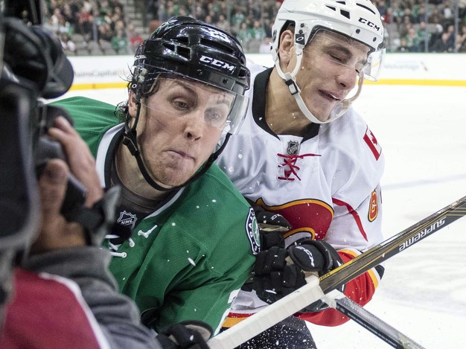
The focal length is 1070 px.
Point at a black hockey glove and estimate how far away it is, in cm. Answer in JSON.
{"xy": [292, 271], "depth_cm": 200.6}
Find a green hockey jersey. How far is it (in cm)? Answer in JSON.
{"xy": [175, 236], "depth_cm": 184.4}
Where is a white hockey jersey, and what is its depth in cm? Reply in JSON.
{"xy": [310, 189], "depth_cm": 222.7}
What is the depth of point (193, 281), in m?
1.893
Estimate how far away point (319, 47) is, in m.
2.342
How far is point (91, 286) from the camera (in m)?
1.238
